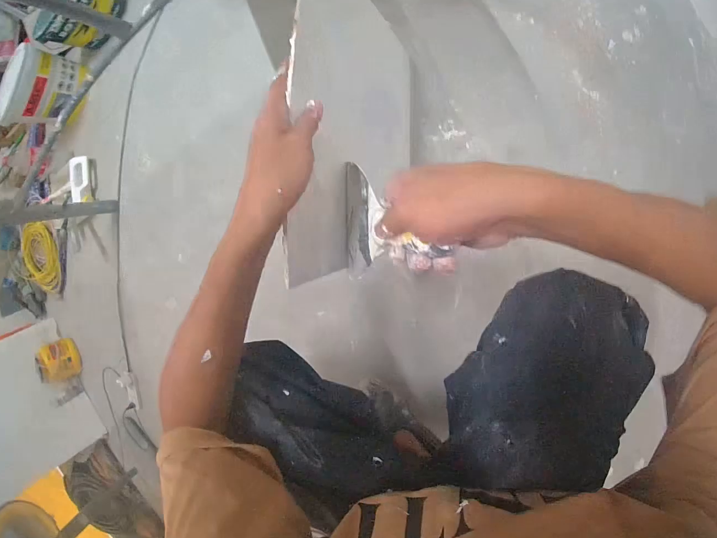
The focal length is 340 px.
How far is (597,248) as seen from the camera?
0.197 metres

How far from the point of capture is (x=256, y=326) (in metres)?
0.838

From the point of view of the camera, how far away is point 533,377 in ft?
0.701

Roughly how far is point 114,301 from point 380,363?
2.894ft

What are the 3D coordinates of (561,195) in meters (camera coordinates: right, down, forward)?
(0.124, -0.046, 0.178)

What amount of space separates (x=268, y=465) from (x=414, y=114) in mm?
668

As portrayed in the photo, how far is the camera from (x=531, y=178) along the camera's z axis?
180mm

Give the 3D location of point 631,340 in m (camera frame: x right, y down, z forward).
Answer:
(0.226, 0.060, 0.209)

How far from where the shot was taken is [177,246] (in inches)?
32.50

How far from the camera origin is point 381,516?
0.265 metres

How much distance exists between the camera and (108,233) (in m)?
0.867

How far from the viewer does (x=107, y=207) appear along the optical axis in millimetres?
852

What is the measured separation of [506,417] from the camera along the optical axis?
223mm

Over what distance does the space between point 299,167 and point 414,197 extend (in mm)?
106

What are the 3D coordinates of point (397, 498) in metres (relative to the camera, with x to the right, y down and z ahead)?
(0.034, 0.233, 0.285)
